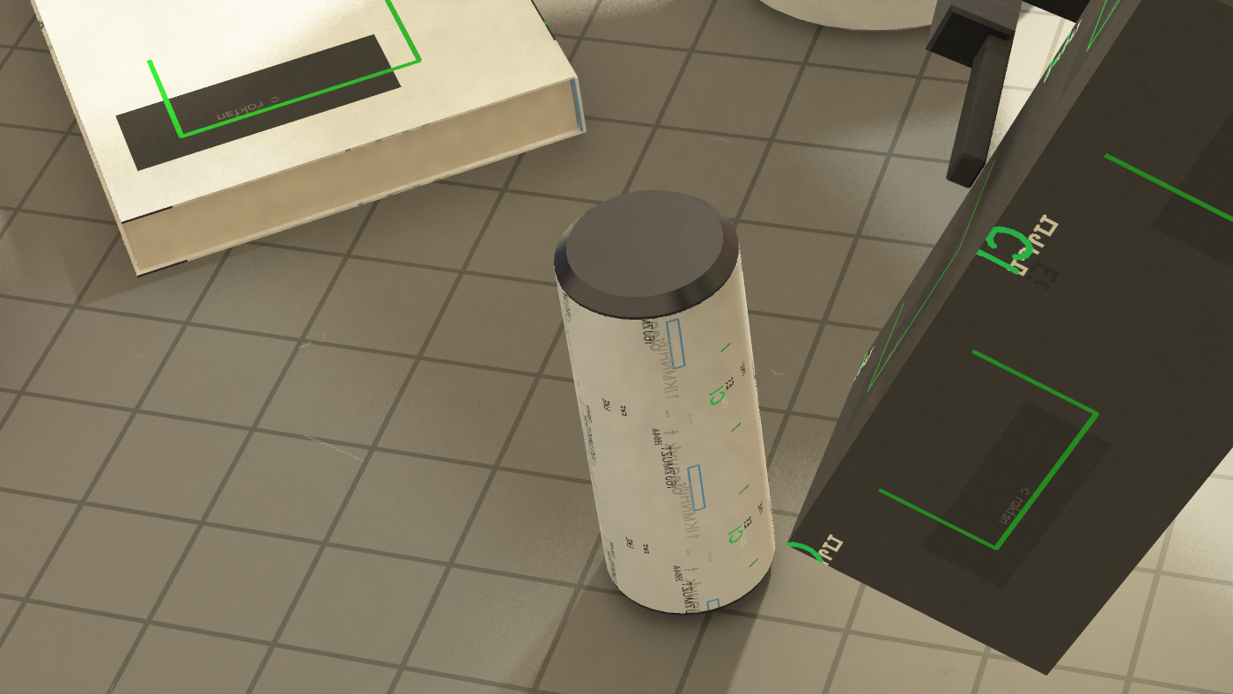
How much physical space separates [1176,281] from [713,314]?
0.250 m

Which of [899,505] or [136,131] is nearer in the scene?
[899,505]

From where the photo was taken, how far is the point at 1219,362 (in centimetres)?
70.2

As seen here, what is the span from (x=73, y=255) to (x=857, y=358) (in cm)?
28.6

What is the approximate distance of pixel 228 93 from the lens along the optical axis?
1.175 meters

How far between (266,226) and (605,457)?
0.784ft

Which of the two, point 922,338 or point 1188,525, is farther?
point 1188,525

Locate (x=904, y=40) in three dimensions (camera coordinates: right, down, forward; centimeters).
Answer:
(10.5, -11.1, 119.4)

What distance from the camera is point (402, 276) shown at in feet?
3.718

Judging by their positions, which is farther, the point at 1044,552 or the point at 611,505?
the point at 611,505

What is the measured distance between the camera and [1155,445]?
2.385ft

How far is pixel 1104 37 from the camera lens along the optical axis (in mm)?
669

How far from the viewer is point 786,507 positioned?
1034 millimetres

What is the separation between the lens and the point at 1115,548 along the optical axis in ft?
2.479

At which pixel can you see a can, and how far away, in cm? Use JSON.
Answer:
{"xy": [668, 399], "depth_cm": 93.7}

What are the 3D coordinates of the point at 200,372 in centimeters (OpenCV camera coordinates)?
(-14.1, 0.9, 111.1)

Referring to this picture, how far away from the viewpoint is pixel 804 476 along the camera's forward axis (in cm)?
104.3

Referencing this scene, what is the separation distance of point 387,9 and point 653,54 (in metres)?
0.099
